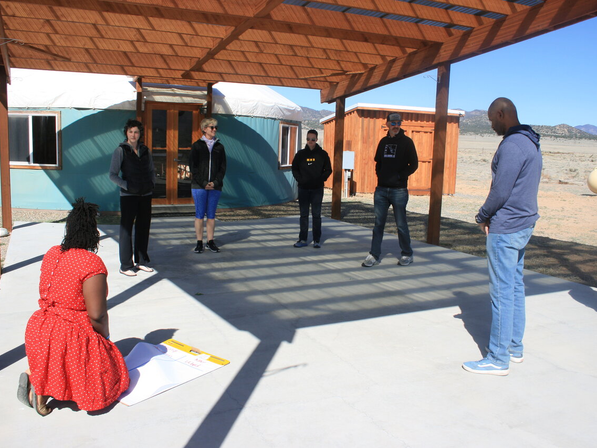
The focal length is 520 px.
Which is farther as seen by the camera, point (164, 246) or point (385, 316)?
point (164, 246)

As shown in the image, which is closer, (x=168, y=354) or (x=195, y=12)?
(x=168, y=354)

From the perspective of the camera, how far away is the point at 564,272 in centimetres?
580

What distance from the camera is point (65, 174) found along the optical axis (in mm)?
10495

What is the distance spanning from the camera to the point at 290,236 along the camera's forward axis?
771 centimetres

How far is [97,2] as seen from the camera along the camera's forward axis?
552 centimetres

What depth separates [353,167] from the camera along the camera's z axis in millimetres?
14640

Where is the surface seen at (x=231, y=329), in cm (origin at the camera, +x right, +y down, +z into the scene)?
(-48, 75, 373)

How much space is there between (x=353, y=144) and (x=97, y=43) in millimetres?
8901

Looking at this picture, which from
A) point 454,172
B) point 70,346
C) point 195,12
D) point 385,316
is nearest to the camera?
point 70,346

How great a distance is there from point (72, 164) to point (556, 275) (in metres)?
8.96

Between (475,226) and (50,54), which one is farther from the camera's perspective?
(475,226)

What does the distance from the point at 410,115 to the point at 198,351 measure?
12882 millimetres

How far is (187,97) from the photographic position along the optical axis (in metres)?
10.5

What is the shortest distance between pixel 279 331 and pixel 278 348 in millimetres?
320

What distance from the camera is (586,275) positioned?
5.66m

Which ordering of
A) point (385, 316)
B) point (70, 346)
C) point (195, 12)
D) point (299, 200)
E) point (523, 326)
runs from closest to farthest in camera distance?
point (70, 346) < point (523, 326) < point (385, 316) < point (195, 12) < point (299, 200)

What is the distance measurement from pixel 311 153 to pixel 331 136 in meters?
10.5

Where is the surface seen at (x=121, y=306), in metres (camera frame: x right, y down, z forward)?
(-1.42, 0.66, 4.17)

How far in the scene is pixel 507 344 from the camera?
305 cm

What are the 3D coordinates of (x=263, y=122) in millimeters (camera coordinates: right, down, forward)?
(-794, -2338, 11938)

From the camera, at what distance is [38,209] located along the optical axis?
10.7 metres

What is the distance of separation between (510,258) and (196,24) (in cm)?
503
